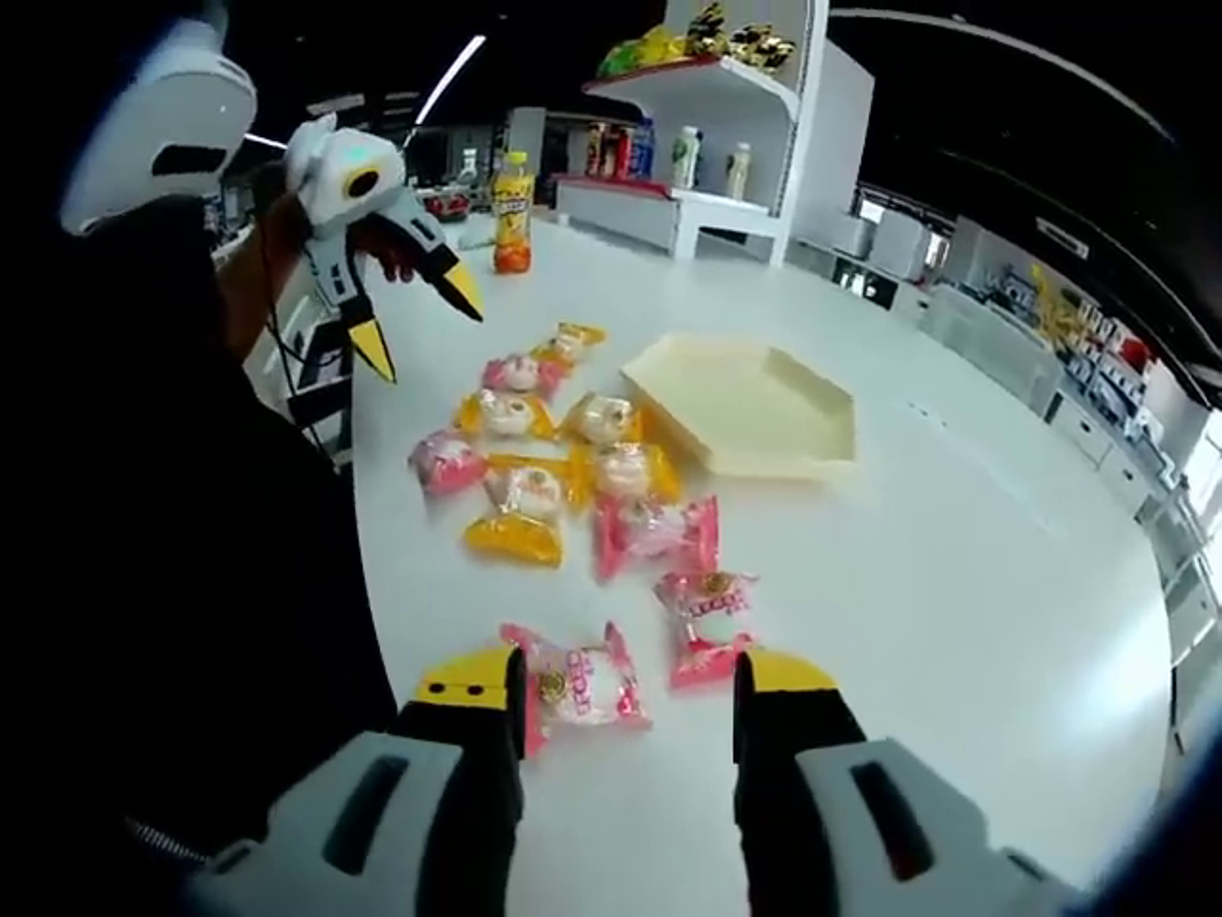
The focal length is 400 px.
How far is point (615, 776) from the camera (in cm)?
12.8
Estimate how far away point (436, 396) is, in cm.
31.3
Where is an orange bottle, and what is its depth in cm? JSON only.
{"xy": [516, 182], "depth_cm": 50.7}
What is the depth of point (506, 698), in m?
0.069
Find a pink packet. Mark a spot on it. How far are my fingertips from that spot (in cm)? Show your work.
Where the fingertips would meet: pixel (663, 624), depth ≈ 12.8 cm
Pink packet: pixel (634, 530), depth ≈ 21.0 cm
Forward = object depth - fingertip depth = 21.0 - 12.8 = 8.2 cm
Right of the fingertips ≈ -0.9 cm
Down from the fingertips ≈ -1.9 cm
Total distance = √(forward² + right² + down²) = √(8.2² + (-0.9)² + (-1.9)²) = 8.5 cm
